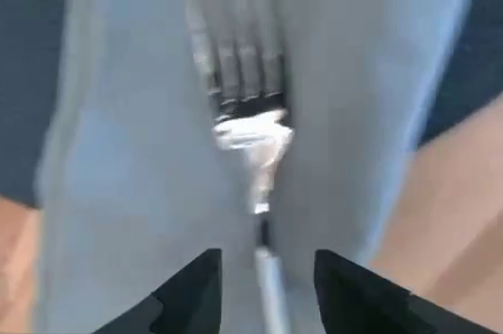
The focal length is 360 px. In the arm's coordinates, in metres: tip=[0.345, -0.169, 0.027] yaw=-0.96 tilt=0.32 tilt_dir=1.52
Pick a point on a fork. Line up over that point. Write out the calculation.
Fork: pixel (244, 91)
Where the gripper would land: (288, 243)
Offset right in the picture ≈ -0.016 m
Offset up in the picture ≈ 0.056 m
Picture right, in the arm's axes = (cos(yaw), sin(yaw)) = (cos(-0.96), sin(-0.96)) = (0.574, -0.819)
Picture up, in the arm's axes = (-sin(yaw), cos(yaw)) = (0.819, 0.574)
Move = offset right × picture right + offset up × picture up = -0.016 × (0.574, -0.819) + 0.056 × (0.819, 0.574) = (0.037, 0.045) m
Target = tip + move = (0.345, -0.169) + (0.037, 0.045) = (0.382, -0.124) m
Length of the move = √(0.037² + 0.045²) = 0.058 m
Already lined up (within 0.02 m)? 0.058 ≥ 0.02, so no
